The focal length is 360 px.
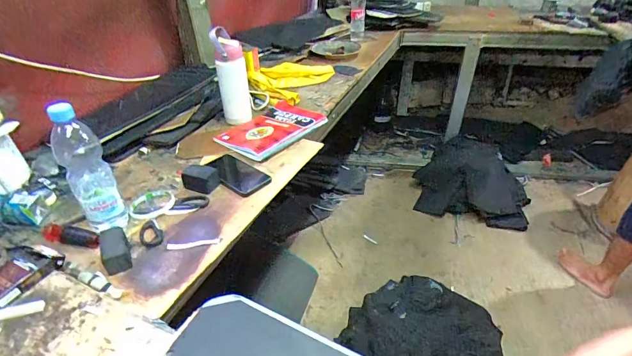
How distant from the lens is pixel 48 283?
53.5cm

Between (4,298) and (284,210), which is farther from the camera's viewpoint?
(284,210)

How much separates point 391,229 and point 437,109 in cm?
111.5

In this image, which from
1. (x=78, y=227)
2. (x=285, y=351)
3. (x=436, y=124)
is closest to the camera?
(x=285, y=351)

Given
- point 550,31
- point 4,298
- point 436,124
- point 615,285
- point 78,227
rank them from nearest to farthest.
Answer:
point 4,298, point 78,227, point 615,285, point 550,31, point 436,124

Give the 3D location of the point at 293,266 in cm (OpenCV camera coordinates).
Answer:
(-9.1, 36.4, 146.9)

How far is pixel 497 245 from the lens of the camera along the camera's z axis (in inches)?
64.44

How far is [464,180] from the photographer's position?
1888mm

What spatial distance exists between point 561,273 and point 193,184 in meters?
1.56

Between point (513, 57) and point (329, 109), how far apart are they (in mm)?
1683

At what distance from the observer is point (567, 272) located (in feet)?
4.98

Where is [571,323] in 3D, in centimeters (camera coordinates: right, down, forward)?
(101.3, 57.7, 141.7)

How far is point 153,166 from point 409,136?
5.755 feet

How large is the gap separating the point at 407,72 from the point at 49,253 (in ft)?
6.34

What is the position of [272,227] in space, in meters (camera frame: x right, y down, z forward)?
(-0.195, 0.221, 1.590)

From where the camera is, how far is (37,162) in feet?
2.58

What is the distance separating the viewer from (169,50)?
1.17 meters

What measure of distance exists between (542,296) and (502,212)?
0.42m

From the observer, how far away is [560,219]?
1.71m

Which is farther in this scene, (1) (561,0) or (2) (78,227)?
(1) (561,0)

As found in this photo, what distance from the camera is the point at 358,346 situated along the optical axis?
3.277 feet

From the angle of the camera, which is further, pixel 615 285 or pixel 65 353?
pixel 615 285

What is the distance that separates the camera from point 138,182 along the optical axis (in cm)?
77.6
